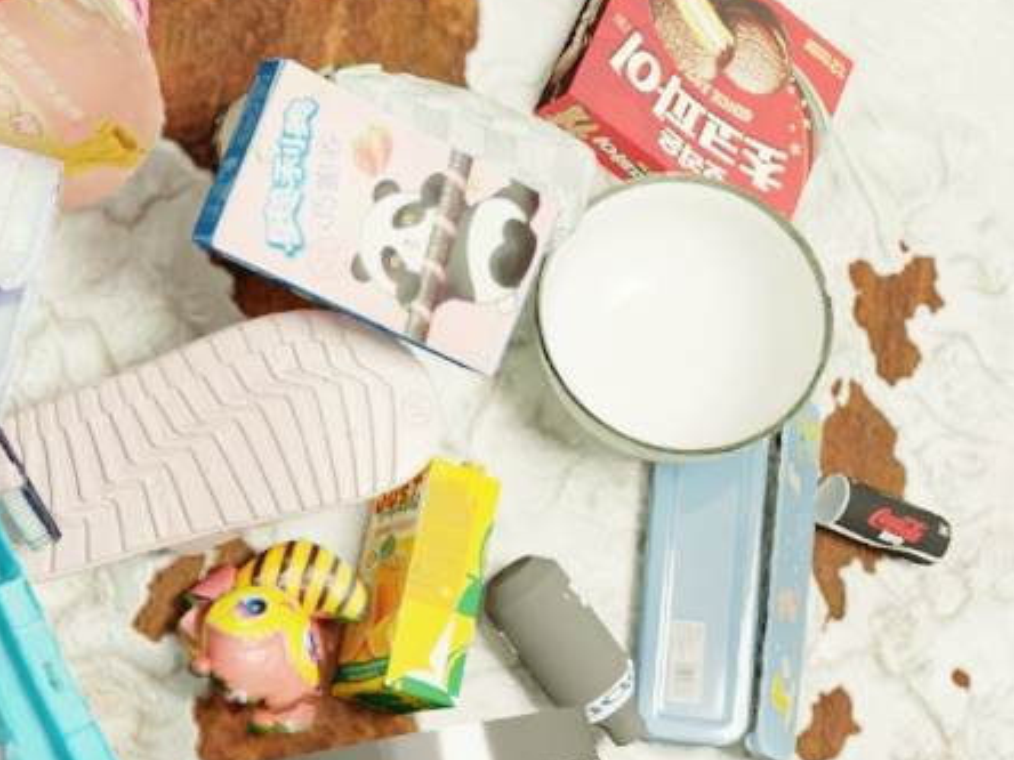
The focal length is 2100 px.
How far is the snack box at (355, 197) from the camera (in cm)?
93.8
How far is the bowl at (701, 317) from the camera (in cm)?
109.3
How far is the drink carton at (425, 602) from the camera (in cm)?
102.5
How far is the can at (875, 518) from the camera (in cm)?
119.1
